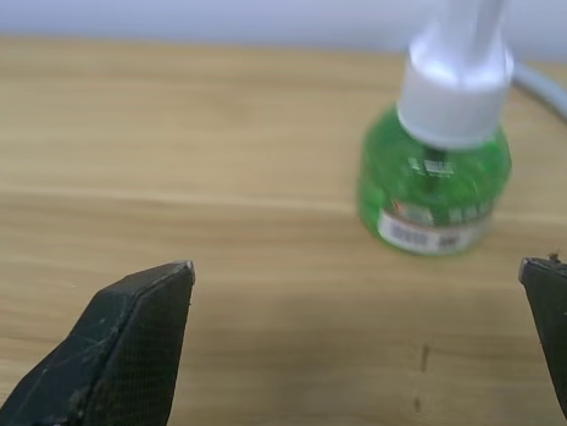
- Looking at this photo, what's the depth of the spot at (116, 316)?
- 72 mm
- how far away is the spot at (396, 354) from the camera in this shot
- 125 mm
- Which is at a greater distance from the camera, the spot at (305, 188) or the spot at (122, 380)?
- the spot at (305, 188)
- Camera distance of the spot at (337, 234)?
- 157 mm
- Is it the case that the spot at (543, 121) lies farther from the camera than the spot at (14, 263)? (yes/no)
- yes
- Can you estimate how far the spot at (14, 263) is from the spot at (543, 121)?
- 204 mm
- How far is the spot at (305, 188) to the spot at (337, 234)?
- 26 mm
